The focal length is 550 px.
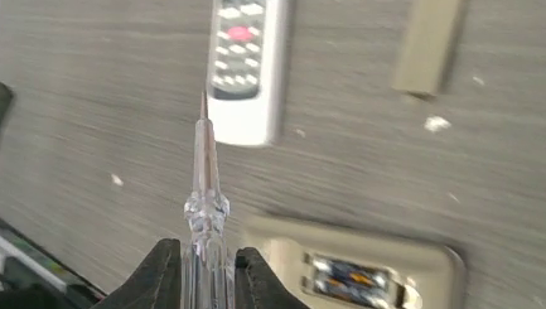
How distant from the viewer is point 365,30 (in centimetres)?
30.8

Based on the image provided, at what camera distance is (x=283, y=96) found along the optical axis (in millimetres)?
342

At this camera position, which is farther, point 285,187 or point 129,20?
point 129,20

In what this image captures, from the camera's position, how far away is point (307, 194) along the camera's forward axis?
32.5cm

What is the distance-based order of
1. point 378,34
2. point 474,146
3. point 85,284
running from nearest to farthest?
point 474,146
point 378,34
point 85,284

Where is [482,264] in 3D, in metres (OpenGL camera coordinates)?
(0.096, -0.051, -0.258)

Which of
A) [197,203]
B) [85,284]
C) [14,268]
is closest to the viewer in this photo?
[197,203]

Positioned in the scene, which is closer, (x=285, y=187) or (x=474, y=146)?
(x=474, y=146)

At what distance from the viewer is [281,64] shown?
1.108ft

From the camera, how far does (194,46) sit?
15.75 inches

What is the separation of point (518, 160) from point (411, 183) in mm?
51

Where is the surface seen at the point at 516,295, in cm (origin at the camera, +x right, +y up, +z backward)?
(10.7, -6.3, -24.7)

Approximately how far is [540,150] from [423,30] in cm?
8.0

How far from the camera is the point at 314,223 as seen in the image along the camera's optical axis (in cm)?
30.8

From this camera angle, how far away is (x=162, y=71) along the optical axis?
42.4 cm

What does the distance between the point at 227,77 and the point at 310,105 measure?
0.060m

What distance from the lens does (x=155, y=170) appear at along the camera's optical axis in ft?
1.384

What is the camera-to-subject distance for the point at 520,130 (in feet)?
0.830

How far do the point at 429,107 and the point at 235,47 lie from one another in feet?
0.425

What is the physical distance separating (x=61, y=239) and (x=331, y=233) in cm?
32.9

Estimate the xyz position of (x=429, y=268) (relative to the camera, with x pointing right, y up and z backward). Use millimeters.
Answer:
(71, -52, -254)

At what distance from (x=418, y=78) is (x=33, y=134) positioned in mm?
435

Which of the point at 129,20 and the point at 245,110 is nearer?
the point at 245,110
